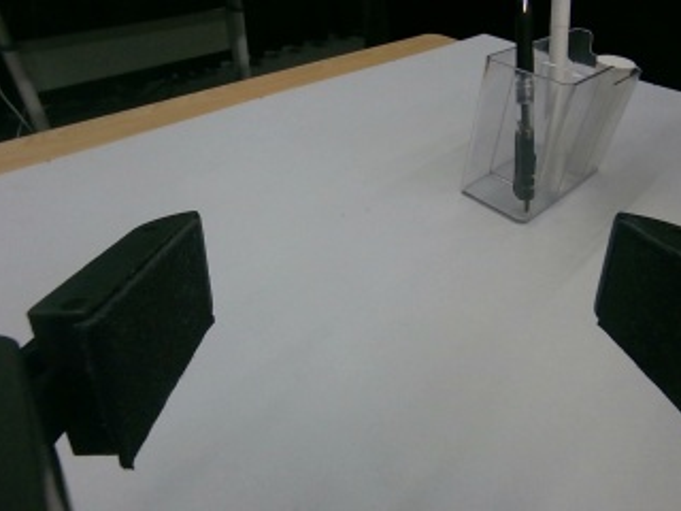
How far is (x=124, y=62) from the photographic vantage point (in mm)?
1658

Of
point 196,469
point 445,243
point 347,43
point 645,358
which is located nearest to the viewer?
point 645,358

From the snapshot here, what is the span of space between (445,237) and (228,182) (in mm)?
173

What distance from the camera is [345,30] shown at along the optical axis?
2735 millimetres

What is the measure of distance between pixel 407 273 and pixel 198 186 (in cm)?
17.9

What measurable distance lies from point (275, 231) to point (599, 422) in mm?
222

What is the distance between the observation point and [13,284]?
0.922 feet

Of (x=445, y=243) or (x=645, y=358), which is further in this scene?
(x=445, y=243)

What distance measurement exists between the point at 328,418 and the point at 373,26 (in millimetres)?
1614

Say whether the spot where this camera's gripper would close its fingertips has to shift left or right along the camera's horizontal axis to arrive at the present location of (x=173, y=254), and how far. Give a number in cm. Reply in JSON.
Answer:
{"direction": "left", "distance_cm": 4.6}

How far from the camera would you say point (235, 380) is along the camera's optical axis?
0.230 metres

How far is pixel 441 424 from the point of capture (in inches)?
8.29

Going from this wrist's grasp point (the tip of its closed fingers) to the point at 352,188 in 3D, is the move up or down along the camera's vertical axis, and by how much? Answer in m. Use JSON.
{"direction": "up", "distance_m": 0.054}

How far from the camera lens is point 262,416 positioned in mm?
215

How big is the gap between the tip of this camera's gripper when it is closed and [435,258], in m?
0.193

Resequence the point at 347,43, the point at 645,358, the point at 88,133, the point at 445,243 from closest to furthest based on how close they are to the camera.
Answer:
the point at 645,358, the point at 445,243, the point at 88,133, the point at 347,43

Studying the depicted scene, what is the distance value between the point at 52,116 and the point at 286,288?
6.745ft

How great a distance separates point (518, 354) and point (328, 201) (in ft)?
0.575

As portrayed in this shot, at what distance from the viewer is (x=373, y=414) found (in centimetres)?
21.5

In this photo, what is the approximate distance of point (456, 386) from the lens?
8.90 inches

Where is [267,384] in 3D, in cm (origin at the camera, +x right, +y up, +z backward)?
(-3.6, -6.3, -22.8)

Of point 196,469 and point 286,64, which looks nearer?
point 196,469

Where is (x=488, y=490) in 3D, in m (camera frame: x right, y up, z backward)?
(0.062, -0.098, -0.188)

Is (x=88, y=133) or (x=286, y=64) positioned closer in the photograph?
(x=88, y=133)

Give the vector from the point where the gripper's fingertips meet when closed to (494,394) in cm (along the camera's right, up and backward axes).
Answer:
(5.9, -6.6, -11.1)

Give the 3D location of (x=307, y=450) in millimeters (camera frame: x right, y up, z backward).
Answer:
(-14, -85, -202)

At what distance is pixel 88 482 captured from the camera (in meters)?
0.194
